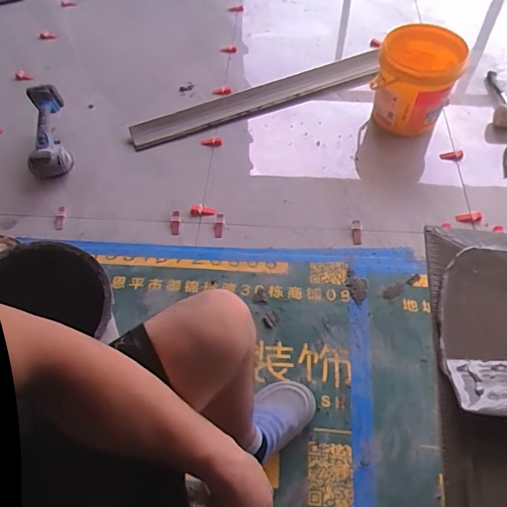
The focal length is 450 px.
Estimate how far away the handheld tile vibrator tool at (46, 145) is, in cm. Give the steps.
Edges: (37, 86), (53, 178)
Physical span across the view ≈ 27.3 cm
Span in the image = sqrt((53 - 37)^2 + (178 - 86)^2) = 93 px
Depth = focal length * physical span / span in the image = 450 * 27.3 / 93 = 132.1 cm
